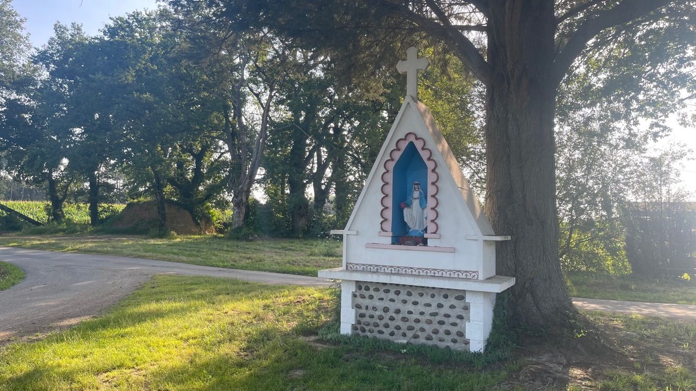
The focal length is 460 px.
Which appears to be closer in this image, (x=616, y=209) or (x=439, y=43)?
(x=439, y=43)

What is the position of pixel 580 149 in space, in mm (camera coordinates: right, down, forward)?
(7233, -1443, 14375)

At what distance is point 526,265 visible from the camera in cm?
711

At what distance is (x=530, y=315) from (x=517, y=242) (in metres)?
1.11

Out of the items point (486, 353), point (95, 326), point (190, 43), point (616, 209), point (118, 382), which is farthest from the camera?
point (616, 209)

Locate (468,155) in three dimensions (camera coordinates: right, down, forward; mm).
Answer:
(4113, -1359, 15742)

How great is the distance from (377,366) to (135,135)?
24869mm

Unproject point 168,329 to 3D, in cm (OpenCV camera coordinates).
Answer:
(-278, 209, 718)

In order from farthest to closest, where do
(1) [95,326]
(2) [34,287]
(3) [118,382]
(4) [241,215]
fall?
(4) [241,215] > (2) [34,287] > (1) [95,326] > (3) [118,382]

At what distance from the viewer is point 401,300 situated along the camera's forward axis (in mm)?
6723

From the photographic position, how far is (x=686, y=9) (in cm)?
753

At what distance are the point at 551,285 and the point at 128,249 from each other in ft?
58.3

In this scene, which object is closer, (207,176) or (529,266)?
(529,266)

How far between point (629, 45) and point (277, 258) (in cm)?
1380

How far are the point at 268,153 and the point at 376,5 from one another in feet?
69.4

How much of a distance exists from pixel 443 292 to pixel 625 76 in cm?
606

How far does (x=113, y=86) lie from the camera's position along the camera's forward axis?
2769 cm

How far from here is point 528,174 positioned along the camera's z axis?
723cm

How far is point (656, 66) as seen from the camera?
859 centimetres

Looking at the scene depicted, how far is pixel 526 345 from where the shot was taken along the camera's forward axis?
21.1 ft

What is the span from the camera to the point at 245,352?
6.29 meters

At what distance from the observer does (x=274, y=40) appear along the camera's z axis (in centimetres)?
923

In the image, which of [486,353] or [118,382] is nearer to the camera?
[118,382]
